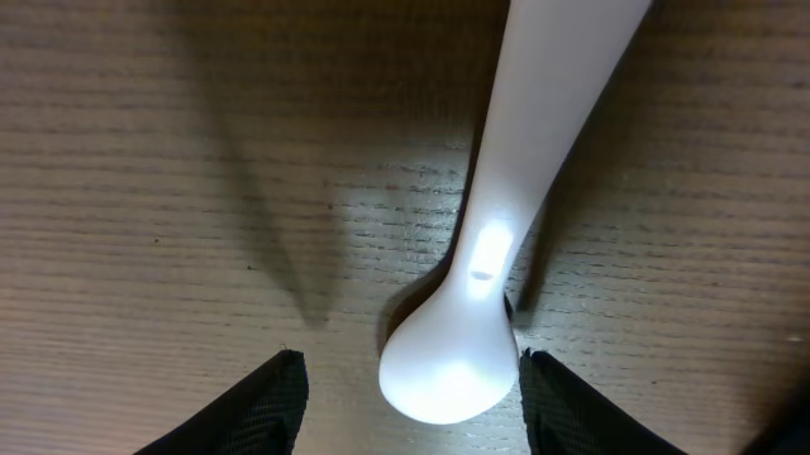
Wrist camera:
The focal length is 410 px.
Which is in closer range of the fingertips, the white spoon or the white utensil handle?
white spoon
